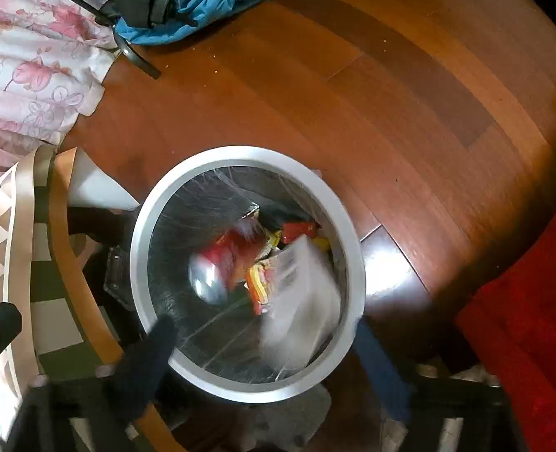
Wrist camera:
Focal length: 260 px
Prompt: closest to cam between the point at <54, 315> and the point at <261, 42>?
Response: point at <54, 315>

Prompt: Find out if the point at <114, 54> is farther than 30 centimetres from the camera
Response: Yes.

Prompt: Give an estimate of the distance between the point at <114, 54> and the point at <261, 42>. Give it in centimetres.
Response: 70.0

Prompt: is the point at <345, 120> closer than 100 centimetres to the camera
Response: Yes.

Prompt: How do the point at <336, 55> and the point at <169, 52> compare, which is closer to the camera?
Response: point at <336, 55>

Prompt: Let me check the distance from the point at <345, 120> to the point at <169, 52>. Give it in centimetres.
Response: 60.7

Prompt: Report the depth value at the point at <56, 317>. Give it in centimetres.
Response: 23.4

